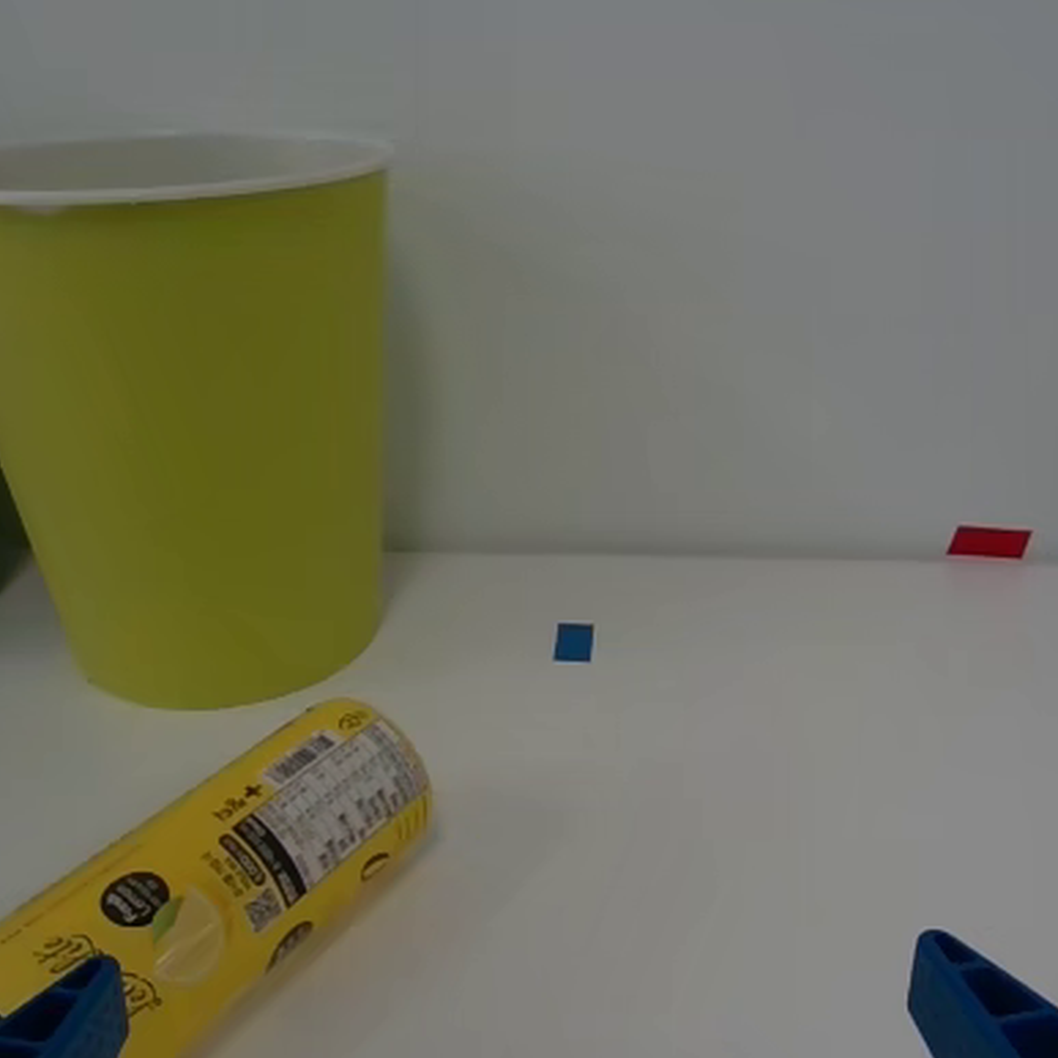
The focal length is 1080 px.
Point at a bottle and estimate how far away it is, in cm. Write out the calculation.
Position in the image: (198, 903)
Edges: (127, 836), (239, 994)
Size in the image = sqrt((239 - 127)^2 + (994 - 836)^2) = 194 px
True size ≈ 6.0 cm
Distance from the camera = focal length * true size / size in the image = 1080 * 6.0 / 194 = 33.4 cm
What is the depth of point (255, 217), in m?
0.390
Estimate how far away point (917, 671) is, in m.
0.538
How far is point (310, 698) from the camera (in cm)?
51.7
